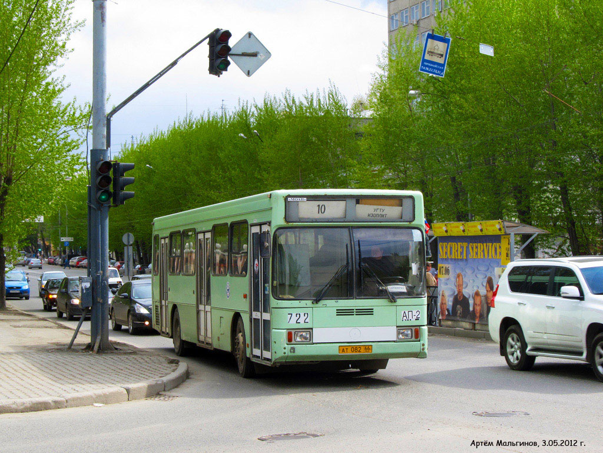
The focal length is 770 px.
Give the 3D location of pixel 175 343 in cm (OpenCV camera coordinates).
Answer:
(-275, 254, 1666)

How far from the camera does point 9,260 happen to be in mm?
31766

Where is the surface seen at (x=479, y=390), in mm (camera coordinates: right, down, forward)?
(2405, 2222, 10375)

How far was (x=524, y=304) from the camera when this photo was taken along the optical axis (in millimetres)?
12516

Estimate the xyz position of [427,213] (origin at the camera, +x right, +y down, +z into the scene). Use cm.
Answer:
(678, -71, 4109)

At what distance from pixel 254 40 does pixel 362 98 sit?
1738 inches

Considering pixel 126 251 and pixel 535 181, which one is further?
pixel 126 251

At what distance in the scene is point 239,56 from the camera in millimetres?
13664

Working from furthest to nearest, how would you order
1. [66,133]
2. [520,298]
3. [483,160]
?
[483,160], [66,133], [520,298]

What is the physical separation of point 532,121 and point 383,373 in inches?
861

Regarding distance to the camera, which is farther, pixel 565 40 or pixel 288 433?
pixel 565 40

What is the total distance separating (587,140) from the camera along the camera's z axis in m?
28.9

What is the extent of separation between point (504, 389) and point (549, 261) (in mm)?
2751

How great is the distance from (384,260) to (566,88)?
2276cm

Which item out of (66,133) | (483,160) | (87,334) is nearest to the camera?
(87,334)

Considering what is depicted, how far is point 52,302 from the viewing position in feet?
113

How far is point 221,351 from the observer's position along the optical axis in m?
17.2

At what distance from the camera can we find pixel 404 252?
439 inches

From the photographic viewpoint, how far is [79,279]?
2794cm

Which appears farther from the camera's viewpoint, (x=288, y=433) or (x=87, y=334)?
(x=87, y=334)

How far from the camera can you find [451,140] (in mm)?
36094

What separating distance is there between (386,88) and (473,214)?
9481mm

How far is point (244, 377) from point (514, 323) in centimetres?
460
